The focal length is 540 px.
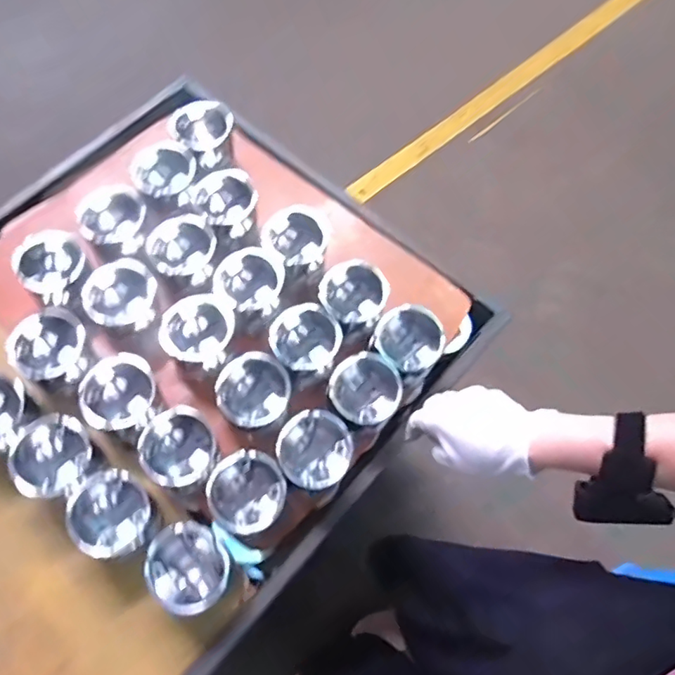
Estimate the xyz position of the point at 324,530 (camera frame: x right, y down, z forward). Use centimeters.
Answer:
(-1.8, 26.4, 72.1)

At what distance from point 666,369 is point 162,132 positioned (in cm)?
133.2

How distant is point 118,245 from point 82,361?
0.19 metres

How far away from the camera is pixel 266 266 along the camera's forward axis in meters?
0.77

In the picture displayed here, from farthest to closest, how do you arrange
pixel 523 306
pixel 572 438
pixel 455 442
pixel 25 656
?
1. pixel 523 306
2. pixel 25 656
3. pixel 455 442
4. pixel 572 438

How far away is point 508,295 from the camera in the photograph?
5.328ft

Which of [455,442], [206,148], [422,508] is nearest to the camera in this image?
[455,442]

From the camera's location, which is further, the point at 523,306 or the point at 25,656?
the point at 523,306

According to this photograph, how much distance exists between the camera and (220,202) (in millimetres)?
846

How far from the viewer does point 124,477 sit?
0.63 m

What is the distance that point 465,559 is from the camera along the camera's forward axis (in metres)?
0.70

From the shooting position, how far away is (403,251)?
0.90 meters

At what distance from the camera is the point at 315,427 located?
0.69 m

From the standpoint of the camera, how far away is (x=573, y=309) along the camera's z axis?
1618mm

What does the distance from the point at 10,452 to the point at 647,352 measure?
1484 millimetres

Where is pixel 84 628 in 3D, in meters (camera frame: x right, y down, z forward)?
(-0.319, 0.367, 0.633)

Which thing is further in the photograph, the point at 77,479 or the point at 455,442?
the point at 77,479

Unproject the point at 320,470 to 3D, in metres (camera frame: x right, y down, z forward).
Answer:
(-0.022, 0.170, 0.679)

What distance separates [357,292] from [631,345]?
1014mm

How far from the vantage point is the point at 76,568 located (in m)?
0.66

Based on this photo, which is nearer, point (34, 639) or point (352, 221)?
point (34, 639)

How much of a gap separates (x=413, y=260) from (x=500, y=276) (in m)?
0.94

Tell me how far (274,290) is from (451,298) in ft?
0.96
